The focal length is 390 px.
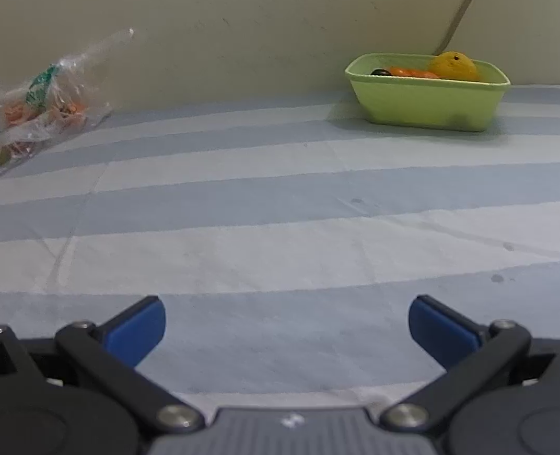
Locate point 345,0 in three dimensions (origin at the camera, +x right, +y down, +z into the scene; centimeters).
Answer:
(8.3, -29.4, 43.9)

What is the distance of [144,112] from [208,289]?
0.38 meters

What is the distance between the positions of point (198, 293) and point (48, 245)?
0.471 feet

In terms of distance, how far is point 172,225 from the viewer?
270 mm

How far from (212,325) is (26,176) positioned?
0.32 metres

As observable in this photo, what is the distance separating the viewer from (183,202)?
0.966 feet

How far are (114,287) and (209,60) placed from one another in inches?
14.38

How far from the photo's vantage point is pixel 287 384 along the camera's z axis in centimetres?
16.6

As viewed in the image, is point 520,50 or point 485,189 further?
point 520,50

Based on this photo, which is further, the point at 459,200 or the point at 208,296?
the point at 459,200

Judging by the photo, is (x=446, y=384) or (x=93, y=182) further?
(x=93, y=182)

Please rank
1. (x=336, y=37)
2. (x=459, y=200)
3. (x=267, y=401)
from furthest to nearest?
(x=336, y=37) > (x=459, y=200) > (x=267, y=401)

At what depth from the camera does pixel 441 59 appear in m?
0.41

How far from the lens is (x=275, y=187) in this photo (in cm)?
29.7

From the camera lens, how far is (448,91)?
1.070ft

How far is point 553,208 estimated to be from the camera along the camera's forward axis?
24.0 cm

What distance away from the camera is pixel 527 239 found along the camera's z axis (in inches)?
8.61

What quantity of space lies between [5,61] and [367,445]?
2.114 ft

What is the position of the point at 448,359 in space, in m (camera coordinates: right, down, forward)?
(0.050, 0.040, 0.104)

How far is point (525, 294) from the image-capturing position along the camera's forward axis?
0.608ft

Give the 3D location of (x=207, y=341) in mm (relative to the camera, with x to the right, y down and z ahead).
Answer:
(-37, 58, 189)

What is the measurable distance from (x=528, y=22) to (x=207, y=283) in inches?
23.05

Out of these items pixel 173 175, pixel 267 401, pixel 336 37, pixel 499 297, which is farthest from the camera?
pixel 336 37
